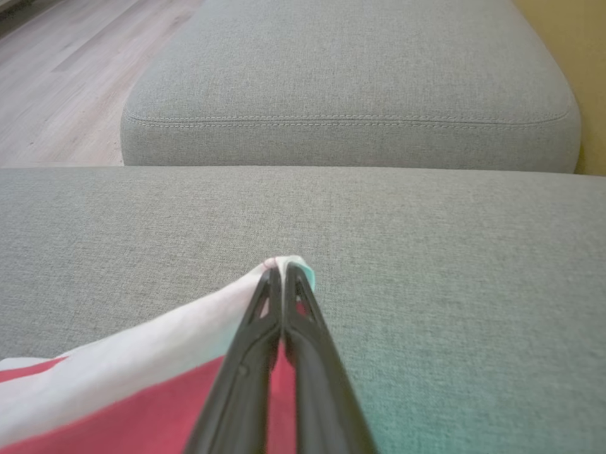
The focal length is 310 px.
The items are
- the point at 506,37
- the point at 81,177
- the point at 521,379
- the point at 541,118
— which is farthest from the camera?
the point at 506,37

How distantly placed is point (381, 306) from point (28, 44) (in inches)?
92.73

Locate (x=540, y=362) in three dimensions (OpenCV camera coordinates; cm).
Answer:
(9.8, 5.6, 12.9)

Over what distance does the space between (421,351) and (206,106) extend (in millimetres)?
339

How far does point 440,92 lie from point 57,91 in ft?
4.881

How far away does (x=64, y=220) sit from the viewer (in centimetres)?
19.9

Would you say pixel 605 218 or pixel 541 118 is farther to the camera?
pixel 541 118

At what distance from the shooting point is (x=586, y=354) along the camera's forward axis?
13.1cm

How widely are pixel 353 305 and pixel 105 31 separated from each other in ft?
6.819

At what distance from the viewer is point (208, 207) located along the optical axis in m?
0.201

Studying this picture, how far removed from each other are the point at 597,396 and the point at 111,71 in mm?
1635

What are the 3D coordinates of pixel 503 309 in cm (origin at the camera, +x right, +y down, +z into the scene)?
(9.2, 3.8, 14.6)

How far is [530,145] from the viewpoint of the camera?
1.099 feet

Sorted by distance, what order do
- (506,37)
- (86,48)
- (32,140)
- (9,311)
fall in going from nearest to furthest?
(9,311)
(506,37)
(32,140)
(86,48)

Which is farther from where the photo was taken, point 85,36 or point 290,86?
point 85,36

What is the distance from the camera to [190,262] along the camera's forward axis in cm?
16.8

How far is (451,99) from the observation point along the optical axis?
1.086 feet

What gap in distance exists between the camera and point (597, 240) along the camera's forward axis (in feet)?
0.574

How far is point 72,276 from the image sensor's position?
0.164 m

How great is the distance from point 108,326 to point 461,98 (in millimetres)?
362

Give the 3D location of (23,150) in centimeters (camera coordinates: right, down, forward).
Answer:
(-93.6, -26.2, 97.2)

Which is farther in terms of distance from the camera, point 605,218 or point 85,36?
point 85,36

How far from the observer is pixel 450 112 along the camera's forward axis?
329 millimetres
